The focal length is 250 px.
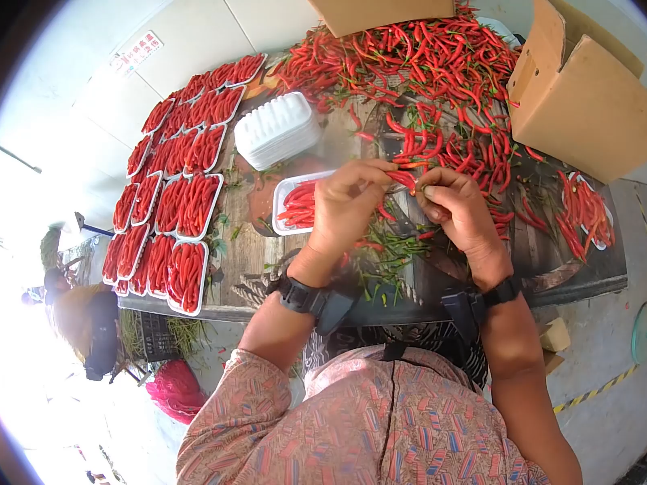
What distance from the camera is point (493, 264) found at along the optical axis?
0.24m

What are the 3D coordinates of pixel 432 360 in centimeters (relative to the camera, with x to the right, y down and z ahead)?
(17.6, 19.5, 34.8)

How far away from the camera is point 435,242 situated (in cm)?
31.7

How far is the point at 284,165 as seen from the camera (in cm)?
41.8

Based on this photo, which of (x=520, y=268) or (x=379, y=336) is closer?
(x=520, y=268)

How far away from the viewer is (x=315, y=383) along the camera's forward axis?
393 mm

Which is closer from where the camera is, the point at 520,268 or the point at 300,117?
the point at 520,268

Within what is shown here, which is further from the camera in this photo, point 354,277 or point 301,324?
point 354,277

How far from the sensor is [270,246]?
15.27 inches

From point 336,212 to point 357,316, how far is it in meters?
0.15

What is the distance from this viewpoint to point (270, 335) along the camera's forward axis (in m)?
0.29

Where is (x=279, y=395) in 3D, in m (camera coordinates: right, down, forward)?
(-0.059, 0.186, 0.262)

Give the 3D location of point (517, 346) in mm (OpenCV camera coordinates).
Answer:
(228, 123, 209)

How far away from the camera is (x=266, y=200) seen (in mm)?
409

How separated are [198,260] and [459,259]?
1.370 ft

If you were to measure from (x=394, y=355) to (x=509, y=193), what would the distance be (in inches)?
12.46

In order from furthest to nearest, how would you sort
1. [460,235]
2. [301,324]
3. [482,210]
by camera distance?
[301,324] → [460,235] → [482,210]

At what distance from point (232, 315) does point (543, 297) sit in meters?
0.49

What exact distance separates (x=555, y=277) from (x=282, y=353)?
1.381 ft

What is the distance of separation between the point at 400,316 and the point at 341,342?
0.19 m

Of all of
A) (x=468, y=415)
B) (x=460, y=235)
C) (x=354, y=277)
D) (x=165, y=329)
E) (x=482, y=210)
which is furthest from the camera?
(x=165, y=329)

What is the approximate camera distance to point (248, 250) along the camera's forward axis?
0.40 m

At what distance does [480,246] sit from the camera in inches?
9.46
